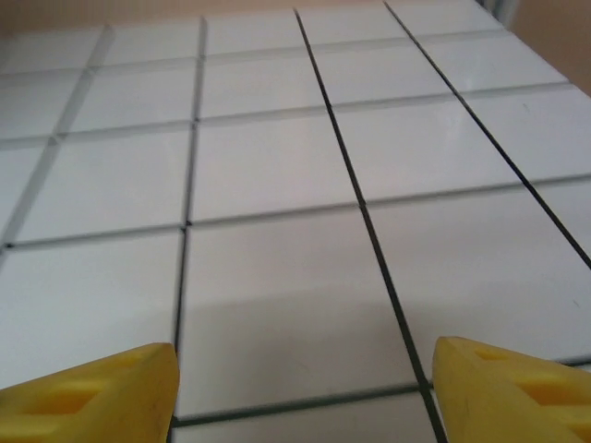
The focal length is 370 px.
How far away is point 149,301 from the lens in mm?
173

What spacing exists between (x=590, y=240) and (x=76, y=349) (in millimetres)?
255

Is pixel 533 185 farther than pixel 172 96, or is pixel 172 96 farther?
pixel 172 96

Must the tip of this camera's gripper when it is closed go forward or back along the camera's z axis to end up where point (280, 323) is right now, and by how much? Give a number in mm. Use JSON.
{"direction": "forward", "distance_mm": 70}

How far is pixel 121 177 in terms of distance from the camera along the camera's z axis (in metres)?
0.230

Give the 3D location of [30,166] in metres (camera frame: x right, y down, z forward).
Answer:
(-0.177, -0.039, 0.241)

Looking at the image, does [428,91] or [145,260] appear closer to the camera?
[145,260]

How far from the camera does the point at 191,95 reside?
29.1 cm

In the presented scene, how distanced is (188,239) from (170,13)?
1.087 ft

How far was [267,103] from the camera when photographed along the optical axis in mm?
279

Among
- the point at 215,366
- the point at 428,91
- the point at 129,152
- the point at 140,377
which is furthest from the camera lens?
the point at 428,91

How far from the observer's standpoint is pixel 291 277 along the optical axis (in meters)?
0.179

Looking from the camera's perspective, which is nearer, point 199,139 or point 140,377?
point 140,377

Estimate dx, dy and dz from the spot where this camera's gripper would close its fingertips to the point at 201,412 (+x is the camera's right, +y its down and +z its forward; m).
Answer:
(-0.038, 0.038, 0.048)

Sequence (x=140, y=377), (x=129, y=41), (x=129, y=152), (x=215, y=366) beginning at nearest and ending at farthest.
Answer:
(x=140, y=377)
(x=215, y=366)
(x=129, y=152)
(x=129, y=41)

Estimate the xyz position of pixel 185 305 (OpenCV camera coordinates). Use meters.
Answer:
(-0.052, 0.038, 0.171)

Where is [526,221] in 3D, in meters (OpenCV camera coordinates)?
(0.126, -0.002, 0.197)

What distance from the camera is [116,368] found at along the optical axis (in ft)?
0.248

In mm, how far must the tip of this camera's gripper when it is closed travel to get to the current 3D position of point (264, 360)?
66

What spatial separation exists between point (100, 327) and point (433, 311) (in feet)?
0.498

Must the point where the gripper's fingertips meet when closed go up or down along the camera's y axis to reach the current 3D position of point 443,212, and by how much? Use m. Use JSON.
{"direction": "up", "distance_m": 0.041}

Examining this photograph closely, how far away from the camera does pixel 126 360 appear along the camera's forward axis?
0.080 m

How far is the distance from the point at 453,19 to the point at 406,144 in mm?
218

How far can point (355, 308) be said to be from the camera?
0.167 m

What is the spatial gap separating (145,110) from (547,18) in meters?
0.405

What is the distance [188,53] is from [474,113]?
0.255 meters

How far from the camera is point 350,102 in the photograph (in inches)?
10.88
